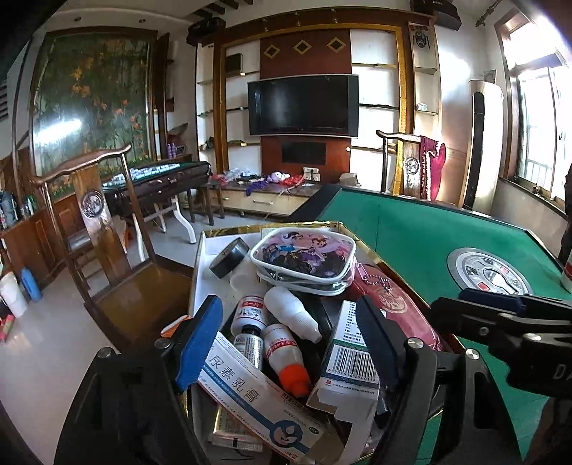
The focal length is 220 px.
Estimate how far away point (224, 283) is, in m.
0.240
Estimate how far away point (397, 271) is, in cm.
30.7
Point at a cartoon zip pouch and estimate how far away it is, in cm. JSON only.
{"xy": [304, 258], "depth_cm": 19.0}
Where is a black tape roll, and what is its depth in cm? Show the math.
Pixel: (228, 258)
Opposite edges: (214, 274), (245, 242)
Size in pixels = sqrt((245 - 214)^2 + (274 - 242)^2) = 45 px
Real size ≈ 5.3 cm
Depth = focal length * real size / size in pixels = 220 * 5.3 / 45 = 25.9 cm
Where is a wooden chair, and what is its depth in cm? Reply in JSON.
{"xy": [107, 250], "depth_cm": 60.3}
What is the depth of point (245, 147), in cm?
250.6
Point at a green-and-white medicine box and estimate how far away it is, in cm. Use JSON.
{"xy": [352, 352], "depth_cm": 11.1}
